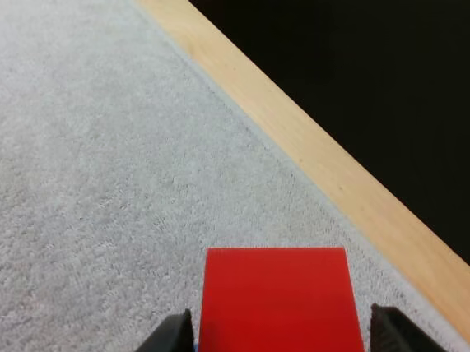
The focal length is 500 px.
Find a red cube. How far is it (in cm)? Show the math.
Location: (281, 333)
Edges: (201, 321), (357, 321)
Size in the image = 357 - 201 = 156 px
Actual size: about 3.4 cm
Distance = focal length * actual size / size in the image = 500 * 3.4 / 156 = 10.9 cm
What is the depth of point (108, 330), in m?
0.21
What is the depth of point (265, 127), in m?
0.31
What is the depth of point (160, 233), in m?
0.24
